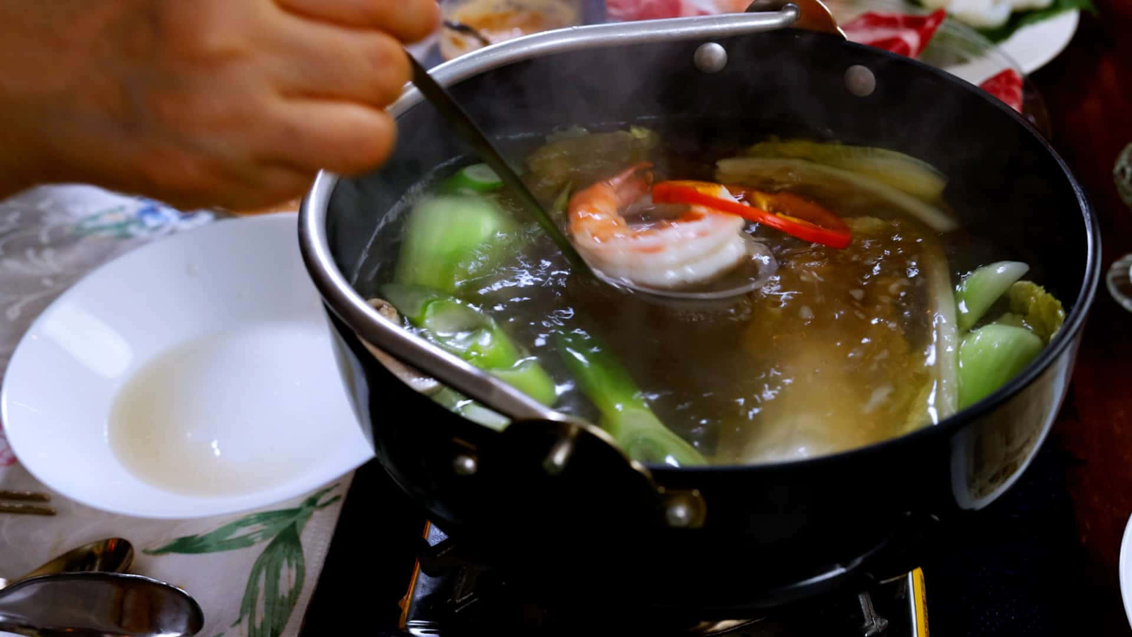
1. Which would the camera see as farther away: the metal ladle seen at <536, 206> or the red chili pepper?
A. the metal ladle
B. the red chili pepper
B
2. teleop here, will the shrimp fit between the pads at 0.8in open?
A. No
B. Yes
A
3. What is the length of the shrimp at its widest or tallest, whichever is longer?
A. 7.8in
B. 13.9in
C. 2.4in
D. 4.4in
C
